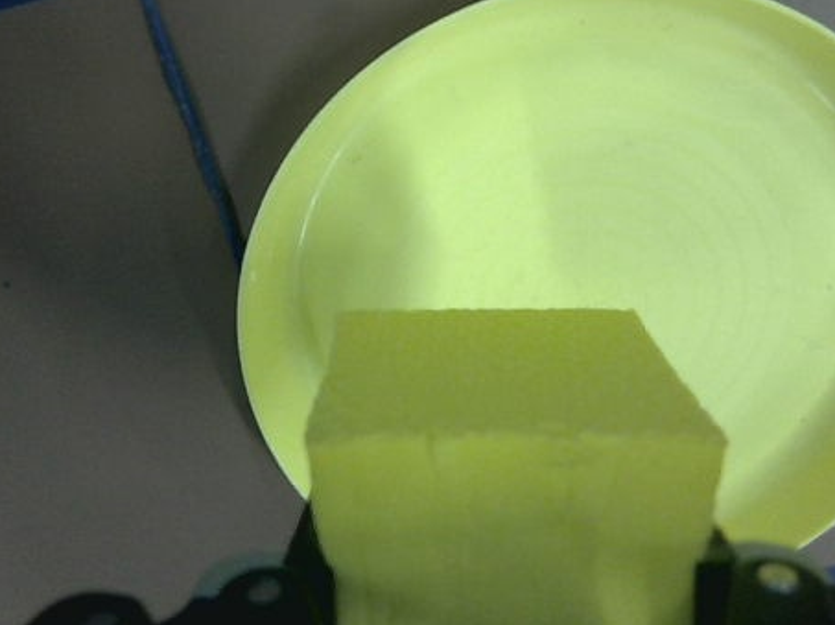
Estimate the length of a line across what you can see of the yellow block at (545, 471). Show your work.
True size ≈ 5.3 cm
Edges: (314, 471), (721, 471)
Size in the image = 721 - 314 = 407 px
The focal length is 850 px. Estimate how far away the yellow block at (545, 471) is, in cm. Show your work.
Depth = focal length × true size / size in the image = 850 × 5.3 / 407 = 11.1 cm
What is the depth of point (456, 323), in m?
0.14
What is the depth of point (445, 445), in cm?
11.0
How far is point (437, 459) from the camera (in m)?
0.11
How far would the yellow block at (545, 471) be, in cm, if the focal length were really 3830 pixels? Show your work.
Depth = focal length × true size / size in the image = 3830 × 5.3 / 407 = 49.9 cm
